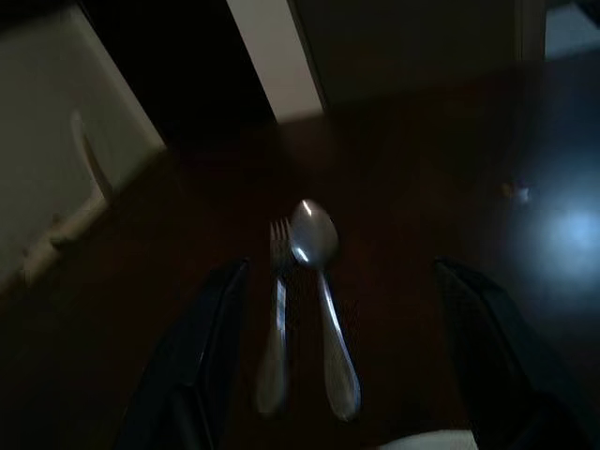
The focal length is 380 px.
How do the surface at (396, 277) and the surface at (473, 54) compare, which is closer to the camera?
Answer:
The surface at (396, 277) and the surface at (473, 54) differ in depth, and the closer of them is the surface at (396, 277).
How do the surface at (548, 324) and the surface at (505, 187) compare, which is closer to the camera?
Answer:
The surface at (548, 324) and the surface at (505, 187) differ in depth, and the closer of them is the surface at (548, 324).
How do the surface at (277, 216) and the surface at (290, 387) compare, which is closer to the camera?
Answer:
The surface at (277, 216) and the surface at (290, 387) differ in depth, and the closer of them is the surface at (290, 387).
If I'm looking through this camera, how far away is the surface at (372, 293)? A rough figure will do.
Answer:
The estimated depth of the surface at (372, 293) from the camera is 26 centimetres.
What is the distance between the surface at (396, 277) and the surface at (548, 324), measured point to point? A rough figure will do.
Answer:
The direct distance between the surface at (396, 277) and the surface at (548, 324) works out to 9 centimetres.
How far is the surface at (290, 387) from the surface at (372, 293)? A rough figure will do.
Answer:
Straight-line distance, the surface at (290, 387) to the surface at (372, 293): 8 centimetres.
